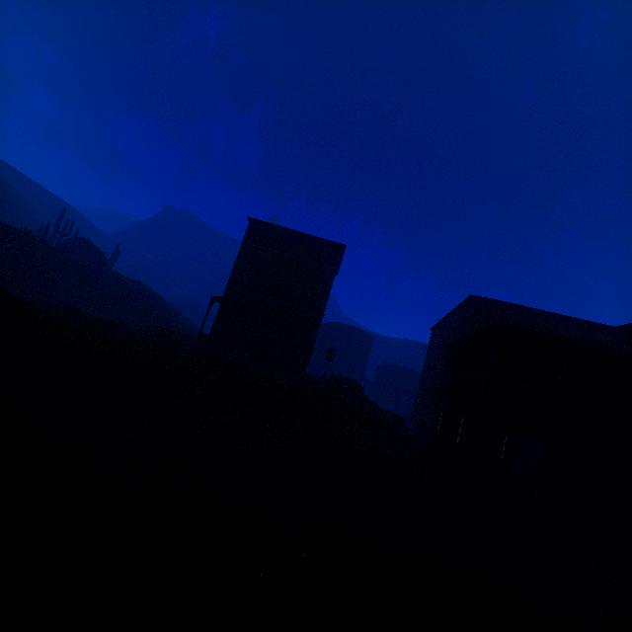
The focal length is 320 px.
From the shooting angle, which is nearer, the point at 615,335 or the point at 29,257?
the point at 615,335

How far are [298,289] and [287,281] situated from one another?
1111 mm

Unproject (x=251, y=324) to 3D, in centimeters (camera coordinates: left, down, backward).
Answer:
(512, 66, -2502)

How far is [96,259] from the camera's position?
40531mm

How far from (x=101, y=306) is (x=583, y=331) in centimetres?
4066

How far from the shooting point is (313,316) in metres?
25.2

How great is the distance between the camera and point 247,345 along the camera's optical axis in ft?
81.3

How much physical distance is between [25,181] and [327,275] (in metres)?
91.4

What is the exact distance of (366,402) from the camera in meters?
24.6

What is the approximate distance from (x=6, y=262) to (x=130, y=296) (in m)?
11.9

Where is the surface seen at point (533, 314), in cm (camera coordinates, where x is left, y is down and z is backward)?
(-1465, -10, -2127)

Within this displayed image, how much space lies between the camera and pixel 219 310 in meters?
25.1

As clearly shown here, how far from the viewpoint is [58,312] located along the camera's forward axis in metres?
17.5

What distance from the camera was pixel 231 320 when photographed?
25047 mm

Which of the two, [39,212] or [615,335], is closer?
[615,335]

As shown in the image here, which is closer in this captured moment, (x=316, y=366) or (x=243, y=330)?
(x=243, y=330)

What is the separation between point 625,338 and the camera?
2014cm

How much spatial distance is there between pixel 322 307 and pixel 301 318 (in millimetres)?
1875

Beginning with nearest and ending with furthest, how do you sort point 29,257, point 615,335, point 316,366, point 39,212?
point 615,335 → point 29,257 → point 316,366 → point 39,212

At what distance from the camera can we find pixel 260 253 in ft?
85.1

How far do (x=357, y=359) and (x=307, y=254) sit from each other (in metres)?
30.7

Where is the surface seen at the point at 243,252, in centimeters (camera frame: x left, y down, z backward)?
(596, -523, -2595)

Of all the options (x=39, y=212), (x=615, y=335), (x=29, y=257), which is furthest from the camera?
(x=39, y=212)
